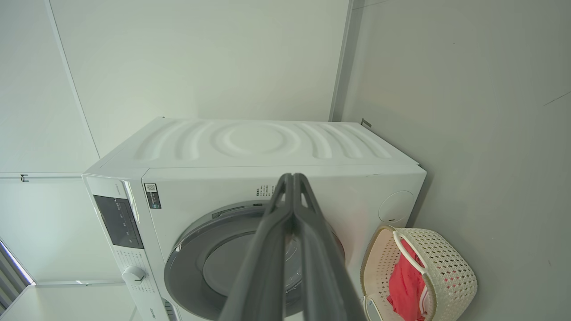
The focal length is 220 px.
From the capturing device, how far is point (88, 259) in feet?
3.926

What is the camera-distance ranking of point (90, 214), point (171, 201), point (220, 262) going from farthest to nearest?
point (90, 214)
point (220, 262)
point (171, 201)

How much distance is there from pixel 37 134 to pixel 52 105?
16.1 cm

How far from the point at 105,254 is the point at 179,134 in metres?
1.019

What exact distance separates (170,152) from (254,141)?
0.237m

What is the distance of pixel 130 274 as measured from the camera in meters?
0.587

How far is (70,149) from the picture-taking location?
950 mm

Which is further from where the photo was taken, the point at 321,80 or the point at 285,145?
the point at 321,80

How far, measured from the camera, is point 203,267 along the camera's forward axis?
597 millimetres

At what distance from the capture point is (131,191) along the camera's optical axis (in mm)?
469

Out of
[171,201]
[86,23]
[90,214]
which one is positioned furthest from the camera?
[90,214]

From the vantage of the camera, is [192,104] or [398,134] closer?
[398,134]

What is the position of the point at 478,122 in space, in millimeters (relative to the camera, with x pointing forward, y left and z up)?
(430, -400, 116)

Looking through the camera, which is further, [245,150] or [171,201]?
[245,150]

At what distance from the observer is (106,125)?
0.971 metres

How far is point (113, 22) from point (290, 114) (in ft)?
2.540

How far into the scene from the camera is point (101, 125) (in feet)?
3.167

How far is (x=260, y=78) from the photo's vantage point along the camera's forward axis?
0.964m

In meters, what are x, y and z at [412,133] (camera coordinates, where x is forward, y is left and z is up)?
(0.643, -0.387, 0.136)

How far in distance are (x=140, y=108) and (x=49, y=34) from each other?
379 mm

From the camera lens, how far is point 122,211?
49.9 cm

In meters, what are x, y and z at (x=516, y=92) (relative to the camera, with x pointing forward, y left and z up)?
(0.355, -0.408, 0.152)

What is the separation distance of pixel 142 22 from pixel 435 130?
1.066 m
